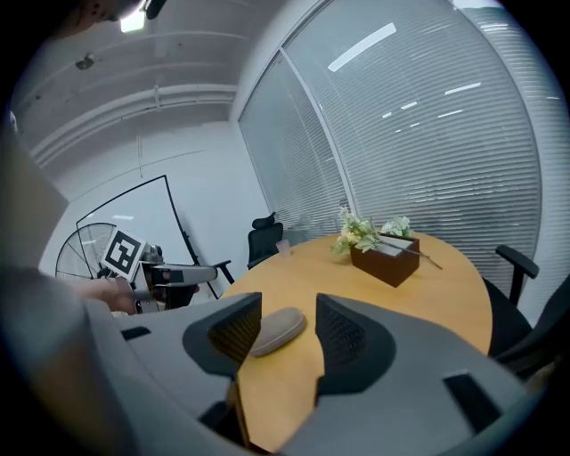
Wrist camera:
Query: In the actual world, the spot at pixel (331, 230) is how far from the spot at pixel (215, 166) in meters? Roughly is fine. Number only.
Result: 1.5
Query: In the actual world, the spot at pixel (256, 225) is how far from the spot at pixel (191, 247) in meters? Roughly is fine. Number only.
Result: 0.7
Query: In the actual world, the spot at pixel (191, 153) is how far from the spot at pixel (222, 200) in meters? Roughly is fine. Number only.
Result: 0.8
